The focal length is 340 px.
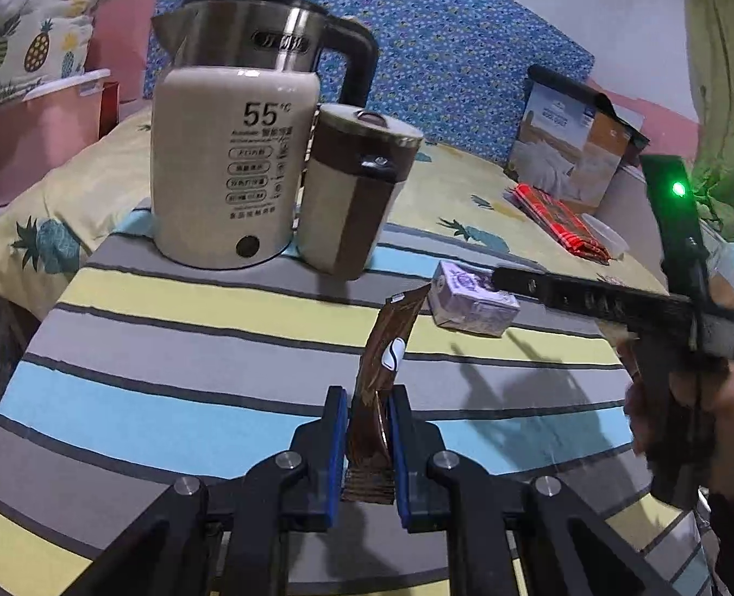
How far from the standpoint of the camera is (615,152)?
3.201 feet

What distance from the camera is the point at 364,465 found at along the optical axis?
0.098m

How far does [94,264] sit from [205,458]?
19.4 cm

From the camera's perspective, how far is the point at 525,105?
120.7 cm

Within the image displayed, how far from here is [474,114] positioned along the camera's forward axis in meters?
1.233

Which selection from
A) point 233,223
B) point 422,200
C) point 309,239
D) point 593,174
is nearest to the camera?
point 233,223

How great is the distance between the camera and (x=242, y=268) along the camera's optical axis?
10.19 inches

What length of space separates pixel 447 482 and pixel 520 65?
5.279 ft

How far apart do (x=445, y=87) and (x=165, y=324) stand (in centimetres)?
137.1

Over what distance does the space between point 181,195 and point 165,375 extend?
0.128 m

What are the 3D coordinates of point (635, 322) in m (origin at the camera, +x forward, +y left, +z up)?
(0.125, -0.132, -0.011)

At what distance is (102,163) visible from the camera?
470 mm

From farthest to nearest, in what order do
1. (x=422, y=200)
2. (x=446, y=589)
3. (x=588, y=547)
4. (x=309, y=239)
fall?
(x=422, y=200) → (x=309, y=239) → (x=446, y=589) → (x=588, y=547)

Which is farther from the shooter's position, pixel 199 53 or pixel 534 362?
pixel 534 362

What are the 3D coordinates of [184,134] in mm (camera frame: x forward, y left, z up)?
(179, 121, 110)

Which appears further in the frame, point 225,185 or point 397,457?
point 225,185

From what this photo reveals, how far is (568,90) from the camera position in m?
0.905

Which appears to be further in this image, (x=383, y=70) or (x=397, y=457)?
(x=383, y=70)

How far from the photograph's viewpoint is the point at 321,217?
0.829 ft

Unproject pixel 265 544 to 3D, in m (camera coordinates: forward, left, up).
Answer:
(0.048, 0.019, -0.046)

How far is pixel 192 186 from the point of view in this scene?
0.203 meters

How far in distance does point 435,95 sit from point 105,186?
1223mm

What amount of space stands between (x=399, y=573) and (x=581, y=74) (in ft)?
6.154
